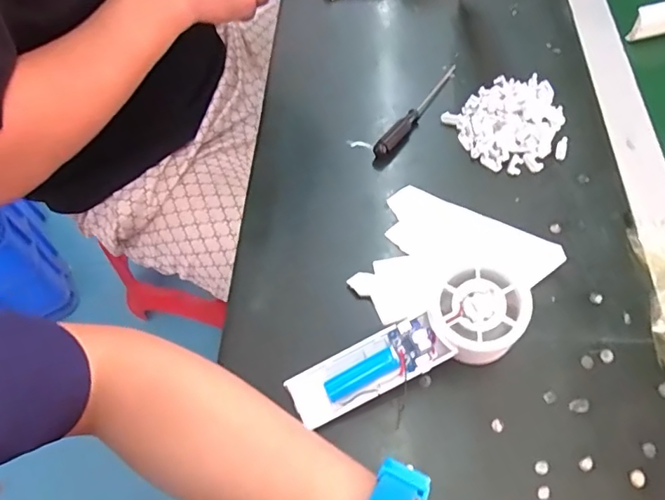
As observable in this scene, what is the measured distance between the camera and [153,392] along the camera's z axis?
0.939 ft

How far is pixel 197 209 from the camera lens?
2.007 ft

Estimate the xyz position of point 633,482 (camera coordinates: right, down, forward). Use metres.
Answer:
(0.177, 0.137, 0.293)

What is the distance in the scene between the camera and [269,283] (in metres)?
0.380

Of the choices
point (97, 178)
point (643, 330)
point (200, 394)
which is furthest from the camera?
point (97, 178)

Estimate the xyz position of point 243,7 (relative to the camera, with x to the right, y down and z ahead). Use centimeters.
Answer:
(-9.5, -25.8, 53.1)

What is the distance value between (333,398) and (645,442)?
0.192 meters

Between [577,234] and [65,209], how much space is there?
623 mm

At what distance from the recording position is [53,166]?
1.504ft

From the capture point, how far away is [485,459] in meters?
0.304

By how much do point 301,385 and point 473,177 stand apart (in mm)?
224

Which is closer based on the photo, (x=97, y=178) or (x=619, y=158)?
(x=619, y=158)

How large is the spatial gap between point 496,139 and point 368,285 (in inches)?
6.75

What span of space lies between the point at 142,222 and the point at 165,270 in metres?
0.079

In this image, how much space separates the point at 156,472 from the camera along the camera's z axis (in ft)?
0.936

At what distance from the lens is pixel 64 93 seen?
1.418 ft

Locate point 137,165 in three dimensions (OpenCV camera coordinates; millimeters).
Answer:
(-252, -109, 642)

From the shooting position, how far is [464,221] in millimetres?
383

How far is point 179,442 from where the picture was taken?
285mm

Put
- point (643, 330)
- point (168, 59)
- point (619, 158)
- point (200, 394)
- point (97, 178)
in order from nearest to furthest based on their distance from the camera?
point (200, 394) < point (643, 330) < point (619, 158) < point (168, 59) < point (97, 178)

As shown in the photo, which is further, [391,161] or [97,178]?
[97,178]

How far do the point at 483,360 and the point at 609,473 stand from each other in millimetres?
94

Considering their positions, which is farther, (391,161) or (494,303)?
(391,161)
